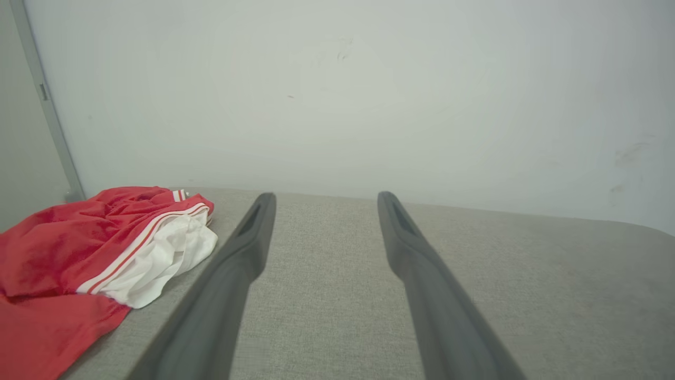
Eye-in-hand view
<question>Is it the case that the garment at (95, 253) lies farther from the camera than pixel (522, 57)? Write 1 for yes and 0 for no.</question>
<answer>0</answer>
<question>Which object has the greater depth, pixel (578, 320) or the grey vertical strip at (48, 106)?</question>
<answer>grey vertical strip at (48, 106)</answer>
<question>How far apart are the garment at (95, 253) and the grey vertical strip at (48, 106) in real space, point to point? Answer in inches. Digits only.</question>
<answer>24.1</answer>
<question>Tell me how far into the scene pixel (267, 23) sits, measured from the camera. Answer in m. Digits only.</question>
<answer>0.523</answer>
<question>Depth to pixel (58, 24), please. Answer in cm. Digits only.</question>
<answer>52.9</answer>
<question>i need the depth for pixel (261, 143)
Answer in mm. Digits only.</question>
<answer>626</answer>
